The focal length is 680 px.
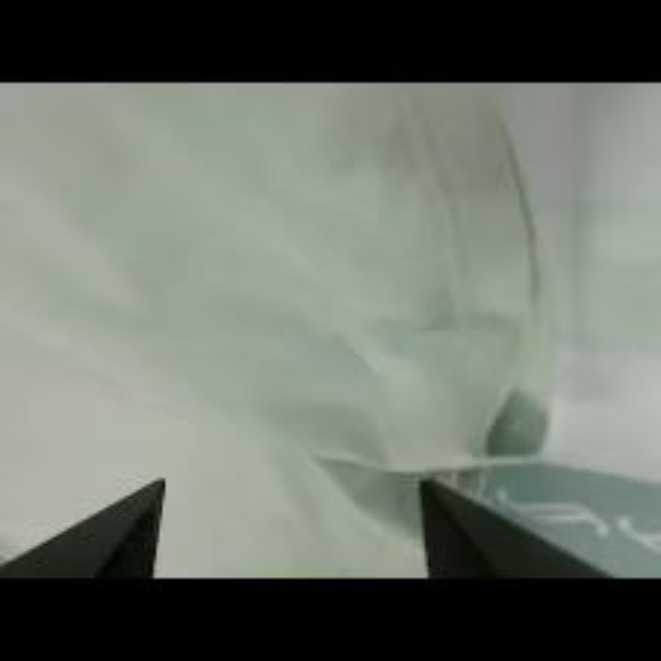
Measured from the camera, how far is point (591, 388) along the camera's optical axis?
0.578 feet

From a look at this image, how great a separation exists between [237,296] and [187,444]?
0.086 m

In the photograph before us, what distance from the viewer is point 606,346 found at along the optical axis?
0.169m

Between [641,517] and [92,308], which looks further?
[92,308]

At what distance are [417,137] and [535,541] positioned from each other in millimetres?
101

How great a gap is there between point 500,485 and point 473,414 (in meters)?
0.025

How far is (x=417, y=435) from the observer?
0.219 meters

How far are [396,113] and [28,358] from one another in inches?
8.66

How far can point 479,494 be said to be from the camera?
21.6 cm

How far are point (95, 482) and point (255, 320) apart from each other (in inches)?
6.54

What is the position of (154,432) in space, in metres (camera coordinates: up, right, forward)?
(-0.028, -0.058, 0.298)

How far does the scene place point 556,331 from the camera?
0.177 metres

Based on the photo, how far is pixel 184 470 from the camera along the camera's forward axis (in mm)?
301

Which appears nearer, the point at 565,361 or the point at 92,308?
the point at 565,361

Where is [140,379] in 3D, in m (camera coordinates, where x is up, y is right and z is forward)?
(-0.005, -0.061, 0.284)

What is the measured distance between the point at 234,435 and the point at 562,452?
0.126 meters

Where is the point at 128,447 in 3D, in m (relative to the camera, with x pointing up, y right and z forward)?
(-0.037, -0.074, 0.316)

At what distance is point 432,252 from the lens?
0.185 m

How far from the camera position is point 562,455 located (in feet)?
0.625

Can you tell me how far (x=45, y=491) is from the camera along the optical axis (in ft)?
1.266
